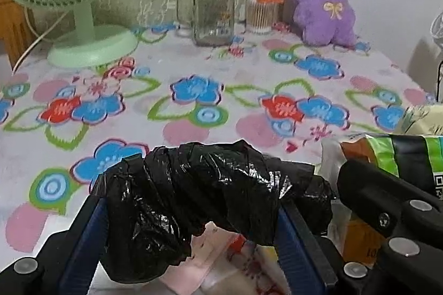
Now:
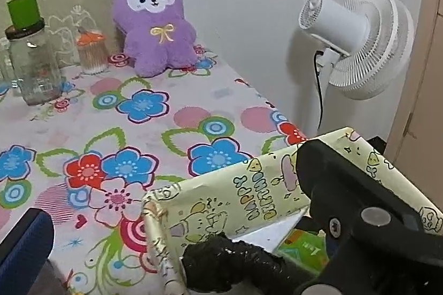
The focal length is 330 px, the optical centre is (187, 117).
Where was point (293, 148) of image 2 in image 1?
out of view
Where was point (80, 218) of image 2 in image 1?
[290, 145]
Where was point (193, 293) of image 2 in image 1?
hidden
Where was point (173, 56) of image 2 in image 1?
[339, 33]
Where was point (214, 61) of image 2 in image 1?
[369, 47]
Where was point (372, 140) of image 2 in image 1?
out of view
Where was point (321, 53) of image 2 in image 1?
out of view
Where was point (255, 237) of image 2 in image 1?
hidden
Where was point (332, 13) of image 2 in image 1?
out of view
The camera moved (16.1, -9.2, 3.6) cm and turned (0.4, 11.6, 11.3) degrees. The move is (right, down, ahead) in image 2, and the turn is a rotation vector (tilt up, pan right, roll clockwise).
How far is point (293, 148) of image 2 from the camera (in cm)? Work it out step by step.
Same point in image 1: out of view, so can't triangulate
Depth by eye ≈ 25.8 cm
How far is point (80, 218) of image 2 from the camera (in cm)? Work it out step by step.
Same point in image 1: (290, 145)
Lens distortion: too large to triangulate
Depth by eye ≈ 33.3 cm
